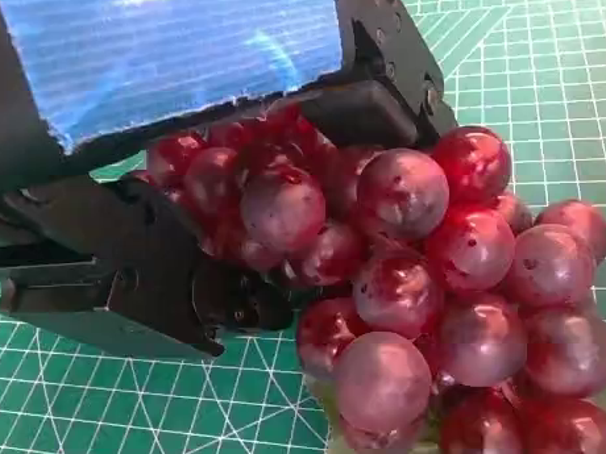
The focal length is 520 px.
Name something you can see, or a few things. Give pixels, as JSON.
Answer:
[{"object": "grapes", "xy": [449, 298]}]

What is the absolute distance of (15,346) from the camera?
0.647 feet

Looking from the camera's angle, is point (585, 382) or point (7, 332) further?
point (7, 332)

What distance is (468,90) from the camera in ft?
0.667

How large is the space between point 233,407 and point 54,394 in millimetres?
66

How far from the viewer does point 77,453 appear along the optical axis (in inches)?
6.51

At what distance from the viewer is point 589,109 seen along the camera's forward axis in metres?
0.180

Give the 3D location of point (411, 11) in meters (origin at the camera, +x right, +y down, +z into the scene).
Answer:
(0.054, -0.107, 0.250)

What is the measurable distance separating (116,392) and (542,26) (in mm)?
222

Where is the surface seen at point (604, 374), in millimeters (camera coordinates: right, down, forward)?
(60, 29, 98)

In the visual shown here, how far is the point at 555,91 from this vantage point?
19.1 centimetres

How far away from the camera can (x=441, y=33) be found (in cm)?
23.3

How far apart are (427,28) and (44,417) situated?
0.726 feet

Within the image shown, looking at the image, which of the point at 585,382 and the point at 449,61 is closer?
the point at 585,382

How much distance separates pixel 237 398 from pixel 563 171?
0.422 feet

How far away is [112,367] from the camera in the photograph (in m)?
0.180

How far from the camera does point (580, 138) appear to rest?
0.568 ft
